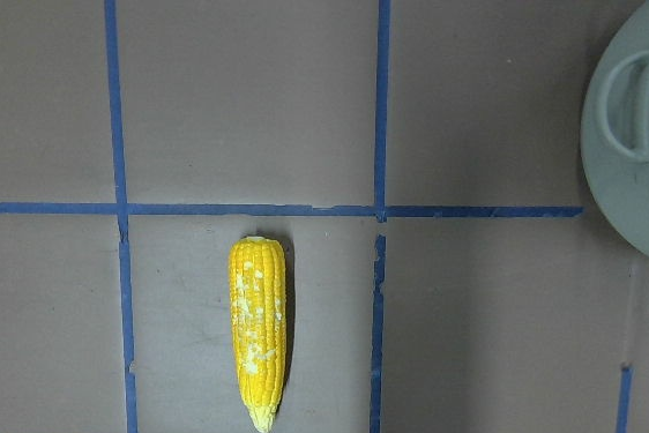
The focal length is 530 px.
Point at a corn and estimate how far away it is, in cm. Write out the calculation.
Location: (258, 256)
Opposite edges: (256, 237), (259, 431)
Span in the image = √((259 - 256)² + (431 - 237)²) = 194 px
Physical span ≈ 18.5 cm
Depth = focal length × physical span / span in the image = 530 × 18.5 / 194 = 50.5 cm
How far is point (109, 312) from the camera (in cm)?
51.5
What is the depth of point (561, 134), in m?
0.477
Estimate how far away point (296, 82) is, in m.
0.475
